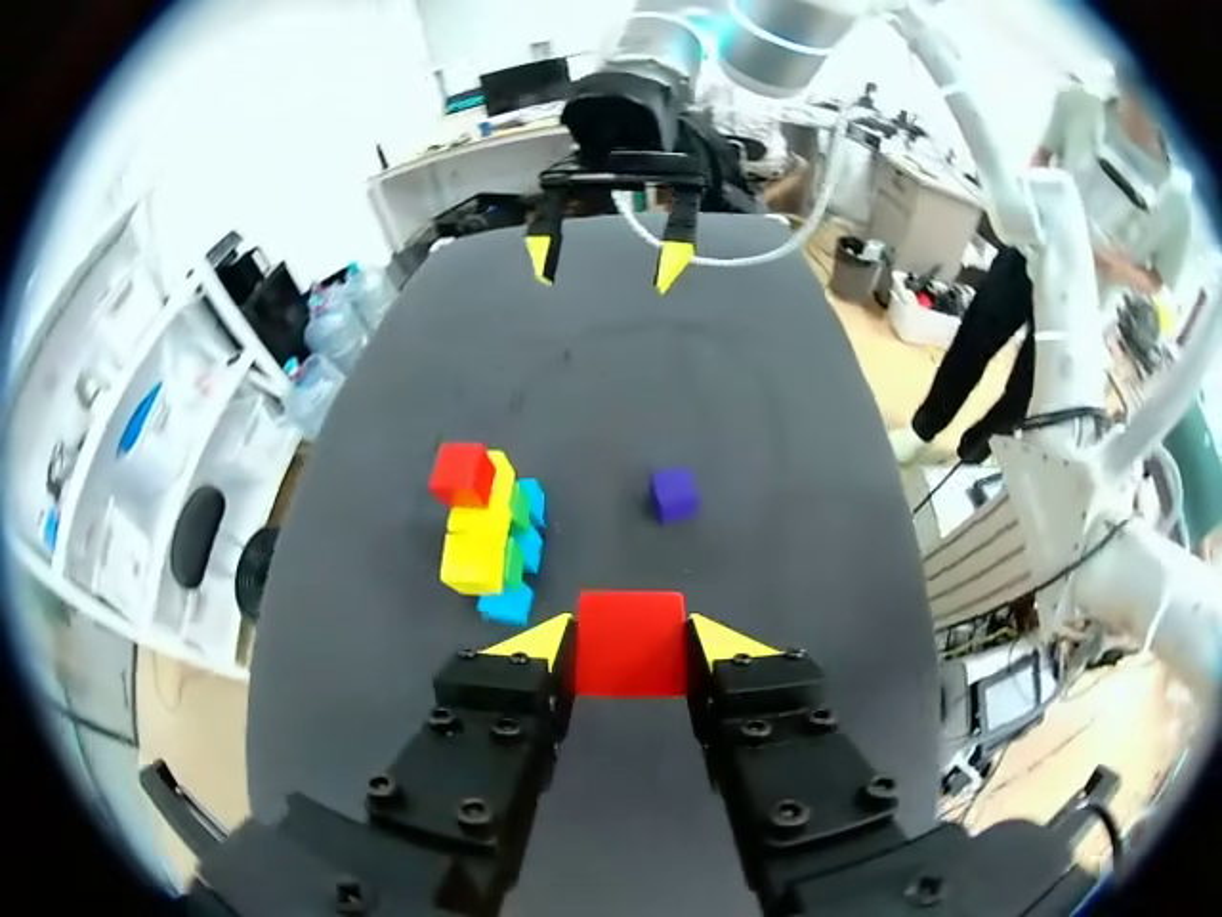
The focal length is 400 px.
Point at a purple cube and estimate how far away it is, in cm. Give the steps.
Pixel: (673, 488)
Opposite edges: (674, 469), (674, 520)
Size in pixels = 520 - 469 = 51 px
Physical size: about 4.1 cm
Depth = focal length * physical size / size in pixels = 400 * 4.1 / 51 = 32.2 cm
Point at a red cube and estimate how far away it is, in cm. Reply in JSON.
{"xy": [461, 482], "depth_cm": 22.1}
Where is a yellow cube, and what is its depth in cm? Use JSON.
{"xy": [472, 554], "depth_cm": 22.9}
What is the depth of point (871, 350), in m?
1.479
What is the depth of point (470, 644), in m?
0.280
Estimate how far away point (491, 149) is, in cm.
220.7
